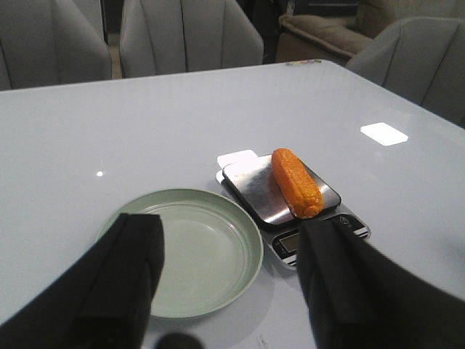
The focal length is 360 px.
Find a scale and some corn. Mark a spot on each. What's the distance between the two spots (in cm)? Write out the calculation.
Scale: pixel (245, 177), depth ≈ 52.6 cm
Corn: pixel (301, 192), depth ≈ 45.2 cm
Difference across the image ≈ 6.9 cm
Depth difference = 52.6 − 45.2 = 7.4 cm
Straight-line distance = √(difference across the image² + depth difference²) = √(6.9² + 7.4²) = 10.1 cm
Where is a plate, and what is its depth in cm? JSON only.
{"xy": [213, 246], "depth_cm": 45.2}
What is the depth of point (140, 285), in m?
0.084
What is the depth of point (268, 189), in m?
0.510
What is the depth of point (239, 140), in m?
0.687
